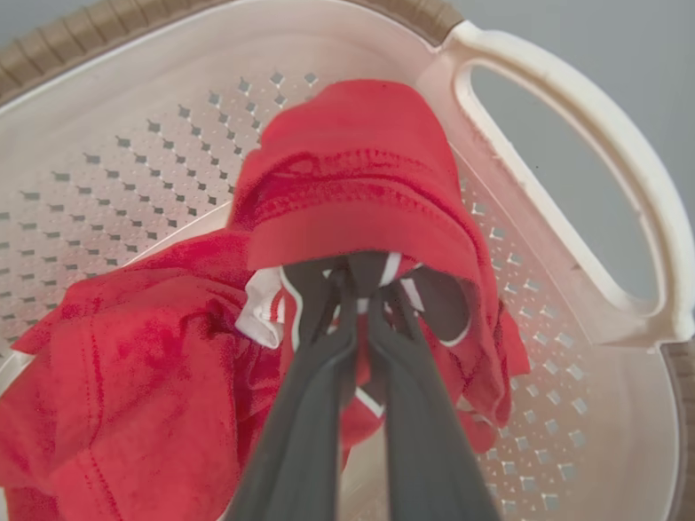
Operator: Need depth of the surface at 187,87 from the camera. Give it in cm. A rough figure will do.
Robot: About 16 cm.
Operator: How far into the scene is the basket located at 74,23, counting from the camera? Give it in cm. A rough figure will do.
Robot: Around 12 cm.
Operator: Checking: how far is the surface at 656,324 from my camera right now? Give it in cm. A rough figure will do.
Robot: Roughly 14 cm from the viewpoint.
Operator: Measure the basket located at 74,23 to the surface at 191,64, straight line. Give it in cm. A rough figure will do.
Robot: 4 cm or so.
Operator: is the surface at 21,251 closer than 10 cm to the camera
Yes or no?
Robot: No.
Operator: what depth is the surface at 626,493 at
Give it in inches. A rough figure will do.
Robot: I'd say 6 in.
